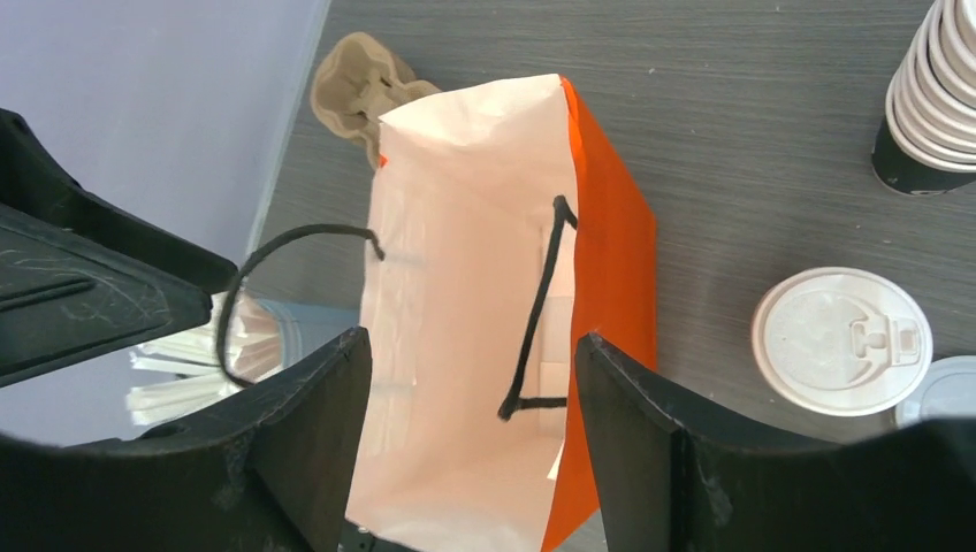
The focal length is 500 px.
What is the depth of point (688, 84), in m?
0.461
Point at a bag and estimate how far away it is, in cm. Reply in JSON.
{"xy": [500, 161], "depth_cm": 30.2}
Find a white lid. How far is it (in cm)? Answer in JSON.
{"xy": [841, 332], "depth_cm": 29.0}
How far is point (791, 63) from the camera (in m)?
0.425
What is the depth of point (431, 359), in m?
0.312
